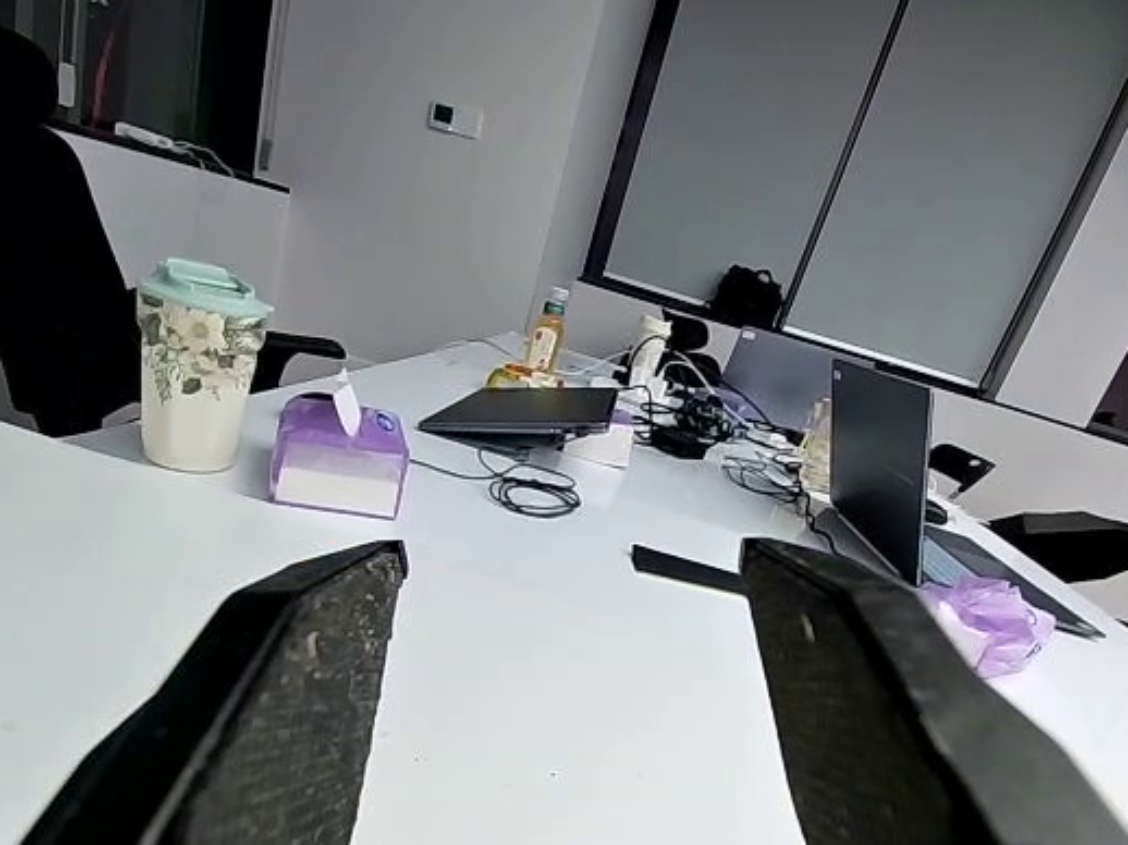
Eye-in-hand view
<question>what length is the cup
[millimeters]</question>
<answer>~156mm</answer>
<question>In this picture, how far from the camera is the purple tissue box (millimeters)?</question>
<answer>~522mm</answer>
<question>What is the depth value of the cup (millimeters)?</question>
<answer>~476mm</answer>
